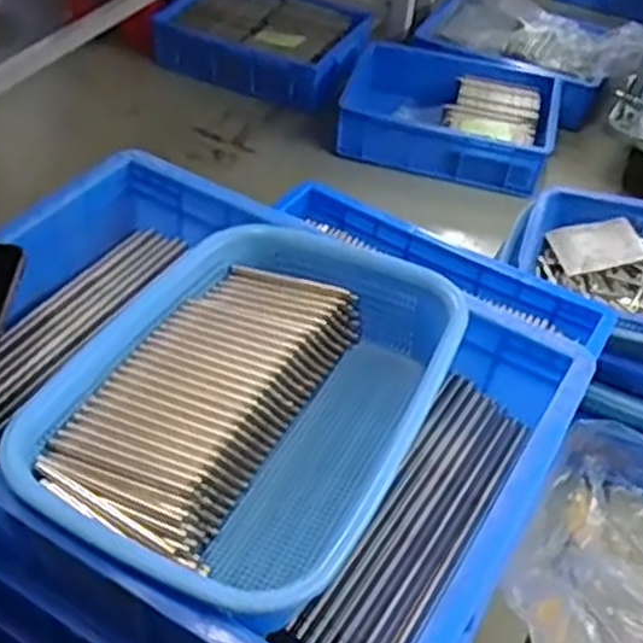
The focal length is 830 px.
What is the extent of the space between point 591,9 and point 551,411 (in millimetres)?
1933

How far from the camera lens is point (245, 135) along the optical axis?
1.65 meters

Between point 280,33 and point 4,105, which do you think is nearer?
point 4,105

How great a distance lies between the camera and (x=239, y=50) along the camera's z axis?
1696 mm

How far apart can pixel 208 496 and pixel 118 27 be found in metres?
1.48

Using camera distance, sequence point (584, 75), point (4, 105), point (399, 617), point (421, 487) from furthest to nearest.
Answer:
point (584, 75) → point (4, 105) → point (421, 487) → point (399, 617)

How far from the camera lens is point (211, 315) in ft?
1.94

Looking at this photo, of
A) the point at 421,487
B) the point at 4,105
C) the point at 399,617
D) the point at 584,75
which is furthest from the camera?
the point at 584,75

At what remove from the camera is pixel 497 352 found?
584 millimetres

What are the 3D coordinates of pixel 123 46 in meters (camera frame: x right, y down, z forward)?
(-0.405, -0.562, 1.718)

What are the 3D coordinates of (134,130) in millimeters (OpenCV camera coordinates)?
(-364, -370, 1626)

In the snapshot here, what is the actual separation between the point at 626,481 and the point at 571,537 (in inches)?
6.06

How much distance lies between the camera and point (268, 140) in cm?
163.2

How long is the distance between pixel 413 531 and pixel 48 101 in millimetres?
1302

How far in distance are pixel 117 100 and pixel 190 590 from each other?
138.6 centimetres

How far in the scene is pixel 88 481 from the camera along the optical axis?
18.36 inches

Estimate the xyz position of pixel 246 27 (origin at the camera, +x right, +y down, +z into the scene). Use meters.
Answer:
(-0.163, -0.640, 1.834)

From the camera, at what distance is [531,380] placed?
0.58 meters

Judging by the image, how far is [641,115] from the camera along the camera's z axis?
153.0cm

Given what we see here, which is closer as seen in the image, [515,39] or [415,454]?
[415,454]

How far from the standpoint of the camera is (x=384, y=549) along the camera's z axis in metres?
0.50

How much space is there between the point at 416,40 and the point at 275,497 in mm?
1538

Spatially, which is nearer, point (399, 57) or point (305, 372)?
point (305, 372)
